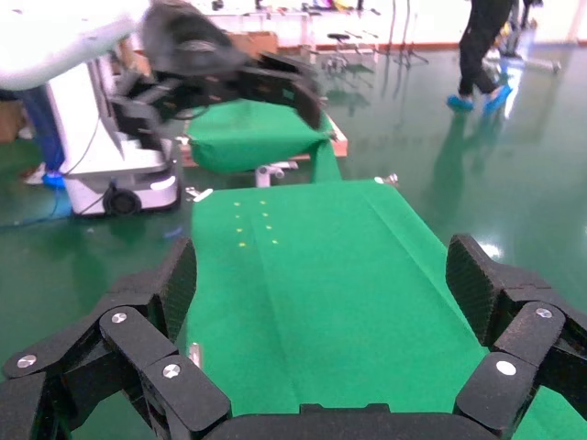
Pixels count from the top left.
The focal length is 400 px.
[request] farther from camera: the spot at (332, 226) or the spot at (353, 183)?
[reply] spot at (353, 183)
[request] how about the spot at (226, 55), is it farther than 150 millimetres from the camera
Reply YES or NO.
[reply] YES
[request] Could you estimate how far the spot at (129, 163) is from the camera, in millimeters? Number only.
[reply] 1811
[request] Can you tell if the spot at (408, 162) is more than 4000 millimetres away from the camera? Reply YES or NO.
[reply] NO
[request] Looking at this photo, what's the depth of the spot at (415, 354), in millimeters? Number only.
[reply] 634
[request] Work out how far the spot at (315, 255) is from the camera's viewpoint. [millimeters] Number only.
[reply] 848
